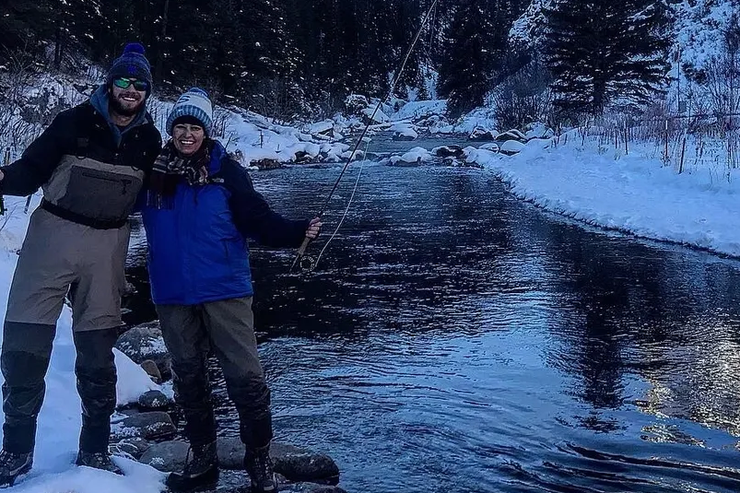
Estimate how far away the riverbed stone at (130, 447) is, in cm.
456.6
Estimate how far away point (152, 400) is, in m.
5.609
